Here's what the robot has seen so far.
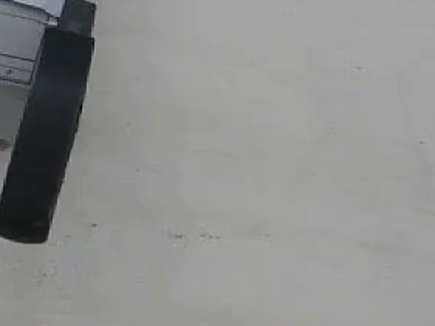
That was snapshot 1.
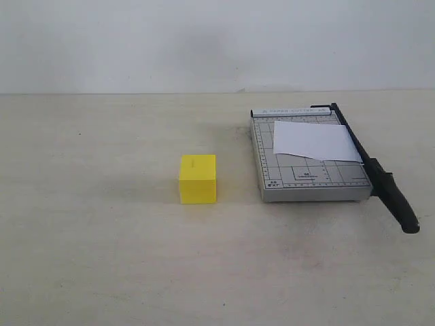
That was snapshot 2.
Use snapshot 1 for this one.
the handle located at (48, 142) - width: 1.9 centimetres
